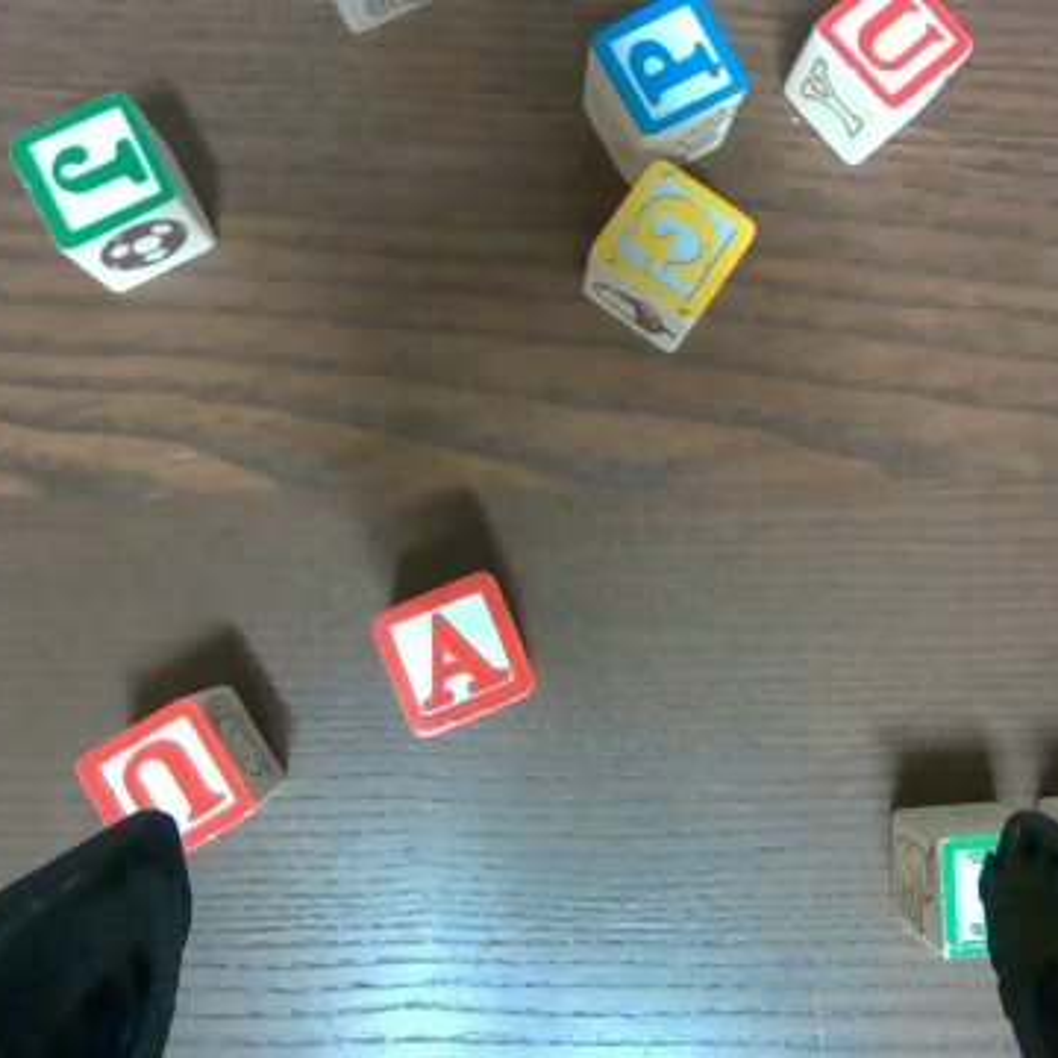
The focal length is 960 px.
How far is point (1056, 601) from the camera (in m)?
0.258
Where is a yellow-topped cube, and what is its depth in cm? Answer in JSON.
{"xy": [674, 239], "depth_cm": 22.6}
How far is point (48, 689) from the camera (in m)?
0.239
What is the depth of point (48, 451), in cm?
24.3
